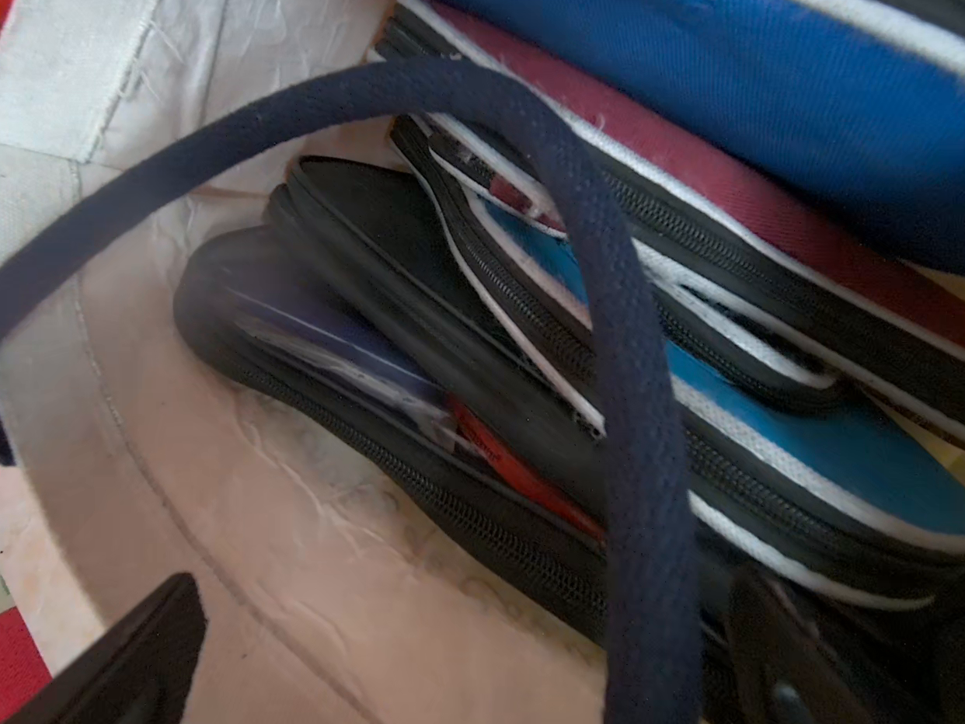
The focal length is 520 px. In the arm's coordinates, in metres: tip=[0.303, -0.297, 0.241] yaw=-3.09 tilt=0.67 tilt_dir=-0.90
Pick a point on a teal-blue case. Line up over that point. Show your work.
Teal-blue case: at (835, 471)
Spot straight below the gripper: (539, 505)
Offset right in the image ≈ 0.069 m
Offset up in the image ≈ 0.014 m
Image right, in the arm's axes = (cos(yaw), sin(yaw)) = (cos(-3.09), sin(-3.09)) = (-0.999, -0.052)
Image up, in the arm's axes = (-sin(yaw), cos(yaw)) = (0.052, -0.999)
Move = offset right * image right + offset up * image up = 0.069 * (-0.999, -0.052) + 0.014 * (0.052, -0.999) = (-0.068, -0.018) m
Goal = tip + move = (0.303, -0.297) + (-0.068, -0.018) = (0.235, -0.315) m
Distance to move = sqrt((-0.068)^2 + (-0.018)^2) = 0.070 m
Lined up before moving (within 0.02 m)? 0.070 >= 0.02, so no
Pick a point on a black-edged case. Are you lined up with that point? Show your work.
Black-edged case: at (391, 231)
Spot straight below the gripper: (539, 505)
Offset right in the image ≈ -0.053 m
Offset up in the image ≈ 0.077 m
Image right, in the arm's axes = (cos(yaw), sin(yaw)) = (cos(-3.09), sin(-3.09)) = (-0.999, -0.052)
Image up, in the arm's axes = (-sin(yaw), cos(yaw)) = (0.052, -0.999)
Move = offset right * image right + offset up * image up = -0.053 * (-0.999, -0.052) + 0.077 * (0.052, -0.999) = (0.057, -0.074) m
Goal = tip + move = (0.303, -0.297) + (0.057, -0.074) = (0.360, -0.371) m
Distance to move = sqrt(0.057^2 + (-0.074)^2) = 0.093 m
Lined up (within 0.02 m)? 0.093 >= 0.02, so no
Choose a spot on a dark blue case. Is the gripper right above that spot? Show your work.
Dark blue case: at (730, 83)
Spot straight below the gripper: (539, 505)
Offset right in the image ≈ 0.049 m
Offset up in the image ≈ 0.093 m
Image right, in the arm's axes = (cos(yaw), sin(yaw)) = (cos(-3.09), sin(-3.09)) = (-0.999, -0.052)
Image up, in the arm's axes = (-sin(yaw), cos(yaw)) = (0.052, -0.999)
Move = offset right * image right + offset up * image up = 0.049 * (-0.999, -0.052) + 0.093 * (0.052, -0.999) = (-0.044, -0.095) m
Goal = tip + move = (0.303, -0.297) + (-0.044, -0.095) = (0.259, -0.392) m
Distance to move = sqrt((-0.044)^2 + (-0.095)^2) = 0.105 m
Lined up (within 0.02 m)? 0.105 >= 0.02, so no
